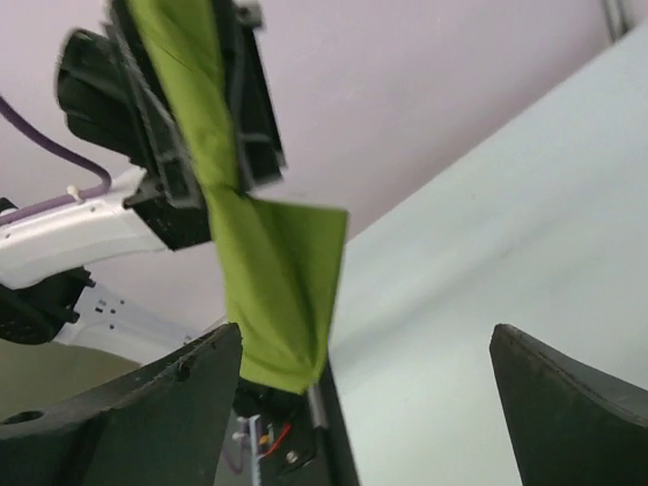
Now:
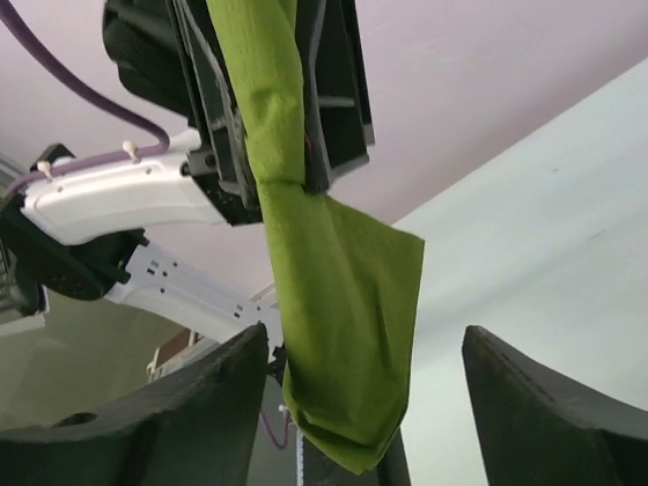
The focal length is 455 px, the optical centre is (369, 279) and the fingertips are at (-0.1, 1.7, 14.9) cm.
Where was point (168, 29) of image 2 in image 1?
[116, 86]
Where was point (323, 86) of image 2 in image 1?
[245, 127]
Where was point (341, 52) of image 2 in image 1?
[256, 105]
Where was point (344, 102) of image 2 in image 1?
[260, 137]
